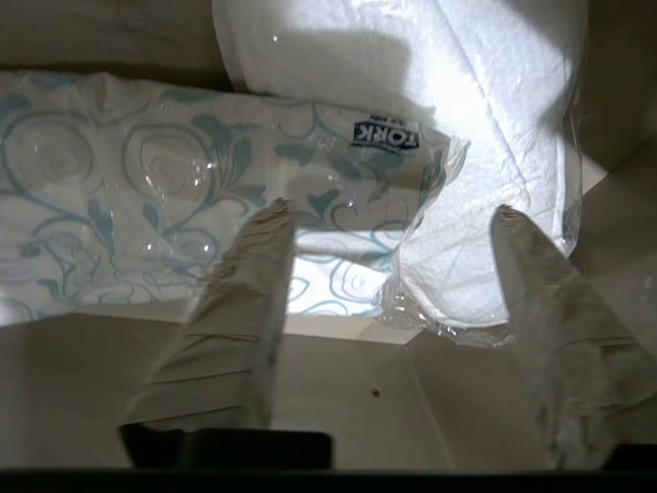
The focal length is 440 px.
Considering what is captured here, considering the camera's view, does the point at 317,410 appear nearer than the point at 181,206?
No

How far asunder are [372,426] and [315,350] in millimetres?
69

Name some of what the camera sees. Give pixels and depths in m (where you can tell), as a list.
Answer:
- tissue pack (89, 192): 0.174 m
- slipper (486, 102)

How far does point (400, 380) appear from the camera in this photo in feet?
1.128

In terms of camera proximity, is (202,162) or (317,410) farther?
(317,410)

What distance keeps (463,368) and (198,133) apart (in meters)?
0.253

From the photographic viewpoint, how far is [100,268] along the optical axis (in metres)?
0.192

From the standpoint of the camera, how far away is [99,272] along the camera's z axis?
0.633ft

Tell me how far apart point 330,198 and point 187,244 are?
6.3cm

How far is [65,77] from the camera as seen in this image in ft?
0.552

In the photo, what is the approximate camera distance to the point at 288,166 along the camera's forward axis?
171 millimetres

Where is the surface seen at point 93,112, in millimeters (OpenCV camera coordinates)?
(-85, -49, 165)

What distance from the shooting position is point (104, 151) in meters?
0.168

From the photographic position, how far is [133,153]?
0.167 metres

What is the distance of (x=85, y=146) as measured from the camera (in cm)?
16.7

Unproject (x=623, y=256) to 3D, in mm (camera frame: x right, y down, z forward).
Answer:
(166, 6, 234)

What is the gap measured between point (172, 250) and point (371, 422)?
19.7cm
